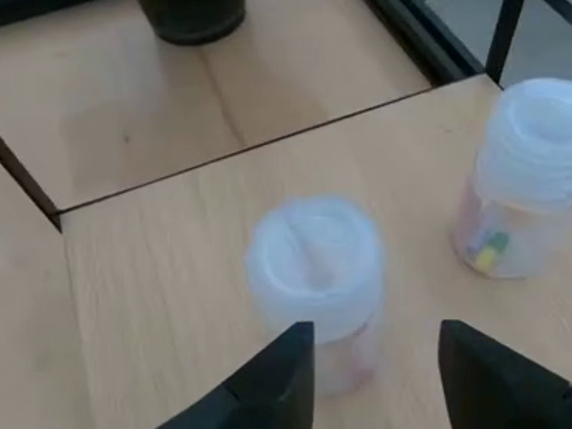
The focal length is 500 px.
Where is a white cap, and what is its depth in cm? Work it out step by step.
Position in the image: (316, 249)
Edge pixels: (247, 270), (383, 270)
Size in the image = 383 − 247 = 136 px
Actual size ≈ 3.2 cm
Depth = focal length × actual size / size in the image = 500 × 3.2 / 136 = 11.8 cm
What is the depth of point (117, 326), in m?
0.17
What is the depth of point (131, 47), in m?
0.32
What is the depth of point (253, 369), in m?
0.08
